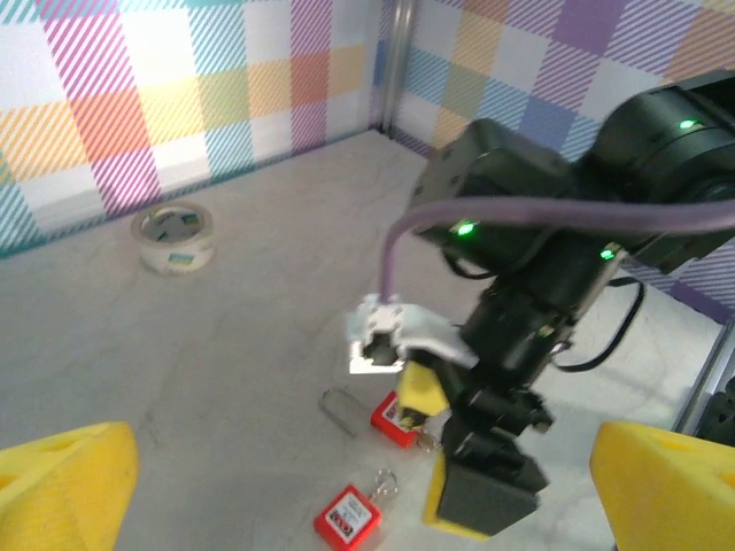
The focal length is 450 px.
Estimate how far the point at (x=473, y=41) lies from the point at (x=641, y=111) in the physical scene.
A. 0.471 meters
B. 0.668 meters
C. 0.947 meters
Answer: B. 0.668 meters
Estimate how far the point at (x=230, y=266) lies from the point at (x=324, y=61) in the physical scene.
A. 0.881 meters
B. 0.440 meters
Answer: B. 0.440 meters
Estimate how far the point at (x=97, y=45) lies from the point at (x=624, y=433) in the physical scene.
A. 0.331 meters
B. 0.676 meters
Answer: B. 0.676 meters
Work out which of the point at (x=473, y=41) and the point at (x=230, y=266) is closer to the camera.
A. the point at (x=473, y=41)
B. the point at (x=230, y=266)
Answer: B. the point at (x=230, y=266)
